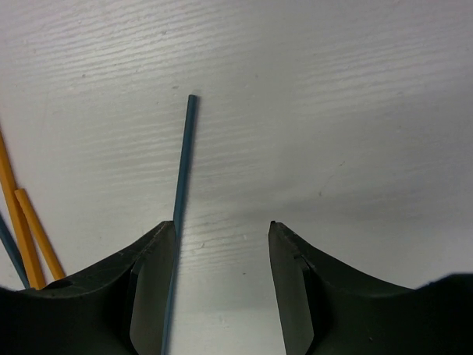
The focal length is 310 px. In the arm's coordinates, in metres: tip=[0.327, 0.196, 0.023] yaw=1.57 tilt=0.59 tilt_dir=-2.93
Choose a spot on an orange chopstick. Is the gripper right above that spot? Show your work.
Orange chopstick: pixel (0, 155)
Going straight down, the gripper lands at: (226, 214)
Error right in the image ≈ -0.130 m
Error up in the image ≈ 0.030 m
Image right, in the arm's axes = (cos(yaw), sin(yaw)) = (cos(1.57), sin(1.57)) = (0.001, 1.000)
Image up, in the arm's axes = (-sin(yaw), cos(yaw)) = (-1.000, 0.001)
Move = error right * image right + error up * image up = -0.130 * (0.001, 1.000) + 0.030 * (-1.000, 0.001) = (-0.030, -0.130) m
Target = tip + move = (0.327, 0.196) + (-0.030, -0.130) = (0.297, 0.066) m
Length of the move = sqrt((-0.030)^2 + (-0.130)^2) = 0.133 m
Lined up (within 0.02 m)? 0.133 >= 0.02, so no
